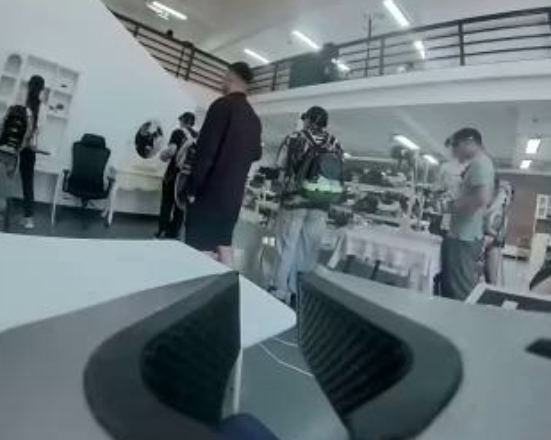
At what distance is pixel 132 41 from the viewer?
2.757 m

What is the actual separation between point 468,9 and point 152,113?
4.897 m

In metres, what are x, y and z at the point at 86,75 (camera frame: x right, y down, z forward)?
(-2.327, -1.623, 2.487)

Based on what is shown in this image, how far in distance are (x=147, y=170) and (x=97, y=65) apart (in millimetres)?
1543

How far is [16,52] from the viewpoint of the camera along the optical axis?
1802 mm

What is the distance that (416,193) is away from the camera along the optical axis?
332.8 centimetres

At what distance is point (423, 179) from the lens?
10.801 ft

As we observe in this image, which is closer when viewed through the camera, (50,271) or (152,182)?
(50,271)

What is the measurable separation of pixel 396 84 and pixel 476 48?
1.208 metres

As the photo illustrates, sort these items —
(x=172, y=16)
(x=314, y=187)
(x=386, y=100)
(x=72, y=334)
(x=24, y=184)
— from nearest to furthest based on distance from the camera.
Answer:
1. (x=72, y=334)
2. (x=314, y=187)
3. (x=24, y=184)
4. (x=386, y=100)
5. (x=172, y=16)

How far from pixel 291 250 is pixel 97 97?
2943mm

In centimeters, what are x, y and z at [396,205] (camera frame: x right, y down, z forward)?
(161.8, -13.8, 348.8)

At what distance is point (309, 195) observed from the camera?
1.809 metres

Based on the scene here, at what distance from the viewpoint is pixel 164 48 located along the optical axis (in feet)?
13.481

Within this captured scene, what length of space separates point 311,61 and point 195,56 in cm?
240.7

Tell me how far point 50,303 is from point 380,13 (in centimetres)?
508.8

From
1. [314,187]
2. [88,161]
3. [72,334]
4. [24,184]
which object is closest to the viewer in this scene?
[72,334]

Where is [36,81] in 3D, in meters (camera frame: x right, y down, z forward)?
(-2.571, -1.303, 1.978)

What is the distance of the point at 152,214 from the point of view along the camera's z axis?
12.023ft

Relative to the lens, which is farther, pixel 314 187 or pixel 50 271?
pixel 314 187

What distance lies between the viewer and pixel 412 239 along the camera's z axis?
1939 mm

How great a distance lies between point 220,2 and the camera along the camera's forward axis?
15.171 ft
